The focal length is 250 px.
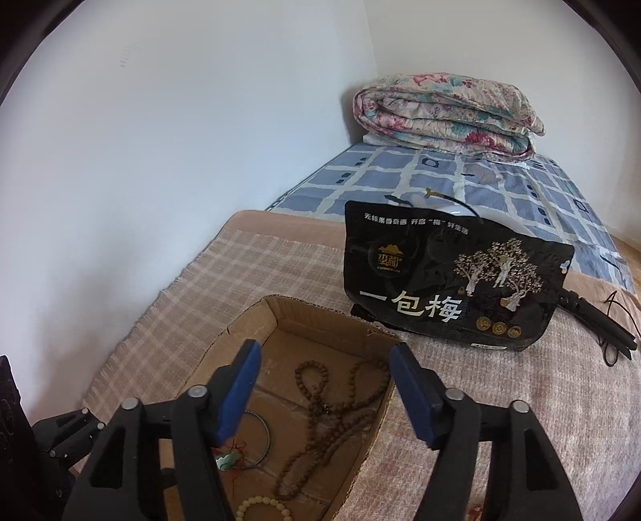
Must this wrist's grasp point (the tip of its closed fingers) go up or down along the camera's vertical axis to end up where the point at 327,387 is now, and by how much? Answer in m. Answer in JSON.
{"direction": "down", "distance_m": 0.077}

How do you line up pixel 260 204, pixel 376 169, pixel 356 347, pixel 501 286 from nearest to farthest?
1. pixel 501 286
2. pixel 356 347
3. pixel 260 204
4. pixel 376 169

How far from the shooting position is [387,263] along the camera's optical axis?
238 millimetres

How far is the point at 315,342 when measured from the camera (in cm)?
28.4

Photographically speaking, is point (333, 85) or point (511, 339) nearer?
point (511, 339)

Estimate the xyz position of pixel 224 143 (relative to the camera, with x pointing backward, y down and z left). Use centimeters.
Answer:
(-44.0, -28.9, 21.0)

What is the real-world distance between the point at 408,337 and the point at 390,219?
0.466 feet

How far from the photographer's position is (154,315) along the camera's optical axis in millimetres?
359

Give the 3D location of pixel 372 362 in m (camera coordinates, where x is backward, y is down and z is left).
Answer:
(-0.251, 0.090, -0.053)

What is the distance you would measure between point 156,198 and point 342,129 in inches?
30.23

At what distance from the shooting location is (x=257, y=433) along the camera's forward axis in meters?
0.212

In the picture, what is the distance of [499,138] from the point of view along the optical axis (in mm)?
615

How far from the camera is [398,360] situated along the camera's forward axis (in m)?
0.101

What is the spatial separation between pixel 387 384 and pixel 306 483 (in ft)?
0.425

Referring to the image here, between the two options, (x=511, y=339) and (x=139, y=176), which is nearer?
(x=511, y=339)

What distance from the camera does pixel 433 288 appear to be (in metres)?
0.227

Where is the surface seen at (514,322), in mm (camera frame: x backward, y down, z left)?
(-195, 45, -198)

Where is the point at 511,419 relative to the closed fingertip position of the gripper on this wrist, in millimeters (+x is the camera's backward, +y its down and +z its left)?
(75, 11, -63)

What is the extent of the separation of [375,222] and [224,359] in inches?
8.29

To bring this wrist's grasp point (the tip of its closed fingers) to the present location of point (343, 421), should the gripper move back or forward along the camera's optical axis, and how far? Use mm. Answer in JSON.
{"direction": "forward", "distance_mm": 82}

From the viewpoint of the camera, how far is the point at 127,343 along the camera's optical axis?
320 mm

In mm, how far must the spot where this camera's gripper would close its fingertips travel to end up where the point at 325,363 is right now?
145

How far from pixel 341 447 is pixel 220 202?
0.499 meters

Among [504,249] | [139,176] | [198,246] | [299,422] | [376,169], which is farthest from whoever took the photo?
[376,169]

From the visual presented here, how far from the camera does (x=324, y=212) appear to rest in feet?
1.743

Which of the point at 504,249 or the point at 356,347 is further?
the point at 356,347

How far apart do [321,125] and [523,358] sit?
831 mm
